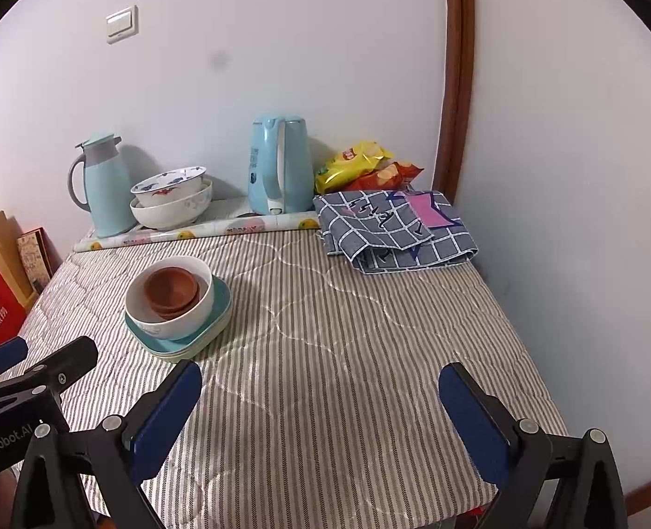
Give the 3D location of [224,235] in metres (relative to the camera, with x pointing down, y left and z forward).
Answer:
(-0.060, 0.200, 0.543)

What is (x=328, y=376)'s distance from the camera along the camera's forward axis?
309 millimetres

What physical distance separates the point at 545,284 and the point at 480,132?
0.375 meters

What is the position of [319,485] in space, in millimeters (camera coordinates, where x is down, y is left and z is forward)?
(206, 4, 211)

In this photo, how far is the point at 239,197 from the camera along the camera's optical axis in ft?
2.275

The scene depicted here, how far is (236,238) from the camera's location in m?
0.537

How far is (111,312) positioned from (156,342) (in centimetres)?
17.2

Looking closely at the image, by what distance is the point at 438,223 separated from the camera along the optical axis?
0.506 metres

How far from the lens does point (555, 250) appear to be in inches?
15.13

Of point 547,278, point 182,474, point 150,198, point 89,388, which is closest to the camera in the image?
point 182,474

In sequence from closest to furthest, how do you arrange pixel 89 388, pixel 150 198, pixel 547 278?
1. pixel 89 388
2. pixel 547 278
3. pixel 150 198

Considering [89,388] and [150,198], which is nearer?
[89,388]

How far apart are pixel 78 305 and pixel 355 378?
1.642 feet

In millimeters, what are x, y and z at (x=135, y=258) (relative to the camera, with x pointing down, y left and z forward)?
(-17, 382, 485)

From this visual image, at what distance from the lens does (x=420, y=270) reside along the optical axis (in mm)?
467

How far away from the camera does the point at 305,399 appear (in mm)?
285

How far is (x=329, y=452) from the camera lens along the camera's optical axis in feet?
0.780

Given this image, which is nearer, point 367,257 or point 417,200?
point 367,257

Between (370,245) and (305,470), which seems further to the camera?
(370,245)

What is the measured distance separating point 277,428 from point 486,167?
25.78 inches

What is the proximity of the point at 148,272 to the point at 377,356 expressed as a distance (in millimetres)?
323

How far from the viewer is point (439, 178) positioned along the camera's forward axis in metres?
0.724

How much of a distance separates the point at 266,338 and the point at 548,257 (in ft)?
1.625
